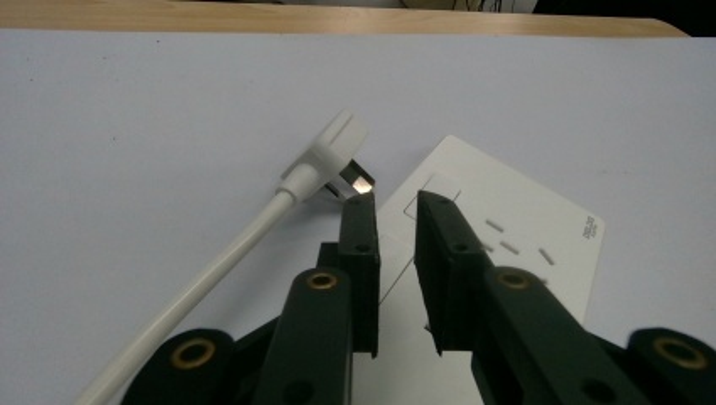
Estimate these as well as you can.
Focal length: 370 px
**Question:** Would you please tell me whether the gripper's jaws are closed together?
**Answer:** No, they're apart.

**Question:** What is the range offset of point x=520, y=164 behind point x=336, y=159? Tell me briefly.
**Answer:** I'd say 7.2 centimetres.

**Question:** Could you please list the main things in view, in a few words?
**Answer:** White plug with cable, white socket panel, black gripper, pale tabletop

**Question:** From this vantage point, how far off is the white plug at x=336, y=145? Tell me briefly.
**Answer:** Its depth is about 15.1 centimetres.

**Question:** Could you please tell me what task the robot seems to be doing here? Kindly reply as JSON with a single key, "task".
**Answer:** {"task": "plugging a power plug into a wall-style socket panel"}

